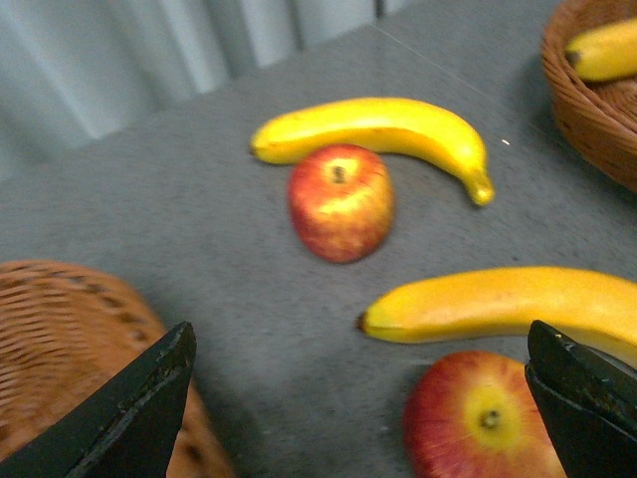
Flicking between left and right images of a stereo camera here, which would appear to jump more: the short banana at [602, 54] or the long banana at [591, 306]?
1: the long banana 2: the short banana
1
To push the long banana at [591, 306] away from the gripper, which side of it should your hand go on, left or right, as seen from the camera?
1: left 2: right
1
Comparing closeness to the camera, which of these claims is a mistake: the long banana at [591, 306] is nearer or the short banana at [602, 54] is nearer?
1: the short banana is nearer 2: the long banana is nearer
1
